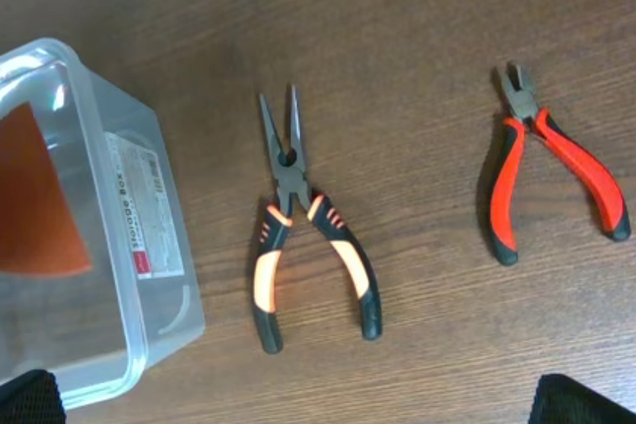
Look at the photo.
Pointing the fingers straight at the red-handled pliers at column 533, row 115 calls for a shift of 5.2 inches to the right and 0.4 inches up.
The container at column 90, row 326 is located 11.8 inches from the end effector's fingertips.
For the fingertips to be even with the red-handled pliers at column 533, row 115, the arm must advance 7.9 inches.
